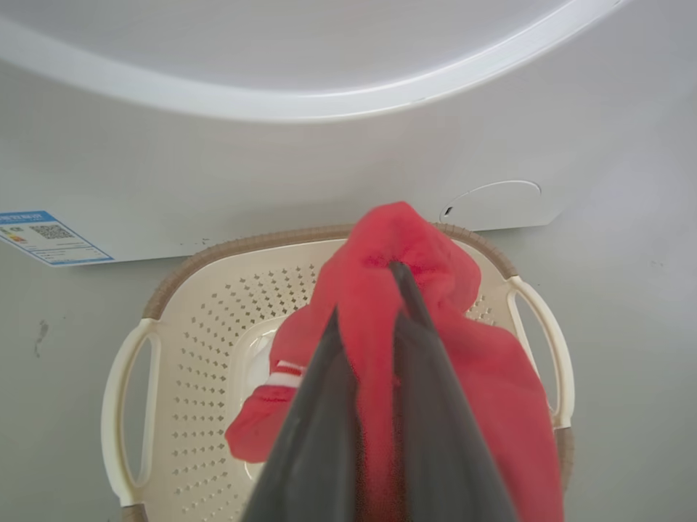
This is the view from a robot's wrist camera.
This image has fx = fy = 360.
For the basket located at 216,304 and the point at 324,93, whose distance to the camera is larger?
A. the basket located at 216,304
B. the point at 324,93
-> A
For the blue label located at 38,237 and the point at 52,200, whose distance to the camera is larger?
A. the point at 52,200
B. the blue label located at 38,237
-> B
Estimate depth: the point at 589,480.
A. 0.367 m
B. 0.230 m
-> A
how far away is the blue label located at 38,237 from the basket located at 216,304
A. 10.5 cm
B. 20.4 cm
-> B
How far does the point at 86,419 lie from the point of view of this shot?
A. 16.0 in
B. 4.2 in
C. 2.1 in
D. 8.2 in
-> A
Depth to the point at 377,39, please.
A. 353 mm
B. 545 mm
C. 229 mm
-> C
